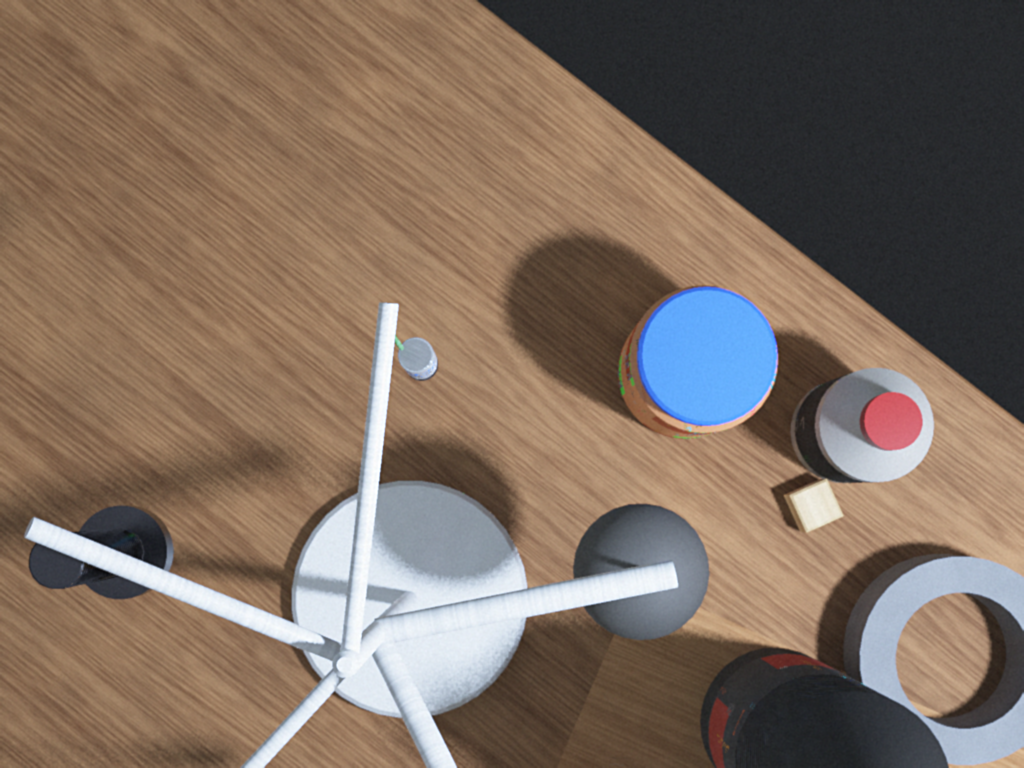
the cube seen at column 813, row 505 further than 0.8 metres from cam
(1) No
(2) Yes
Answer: (2)
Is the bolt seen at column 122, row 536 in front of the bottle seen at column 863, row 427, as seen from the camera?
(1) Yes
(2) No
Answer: (1)
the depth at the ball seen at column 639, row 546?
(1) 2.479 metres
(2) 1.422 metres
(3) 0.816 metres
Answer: (3)
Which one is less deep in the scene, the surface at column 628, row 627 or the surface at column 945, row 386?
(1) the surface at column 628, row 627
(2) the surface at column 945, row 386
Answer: (1)
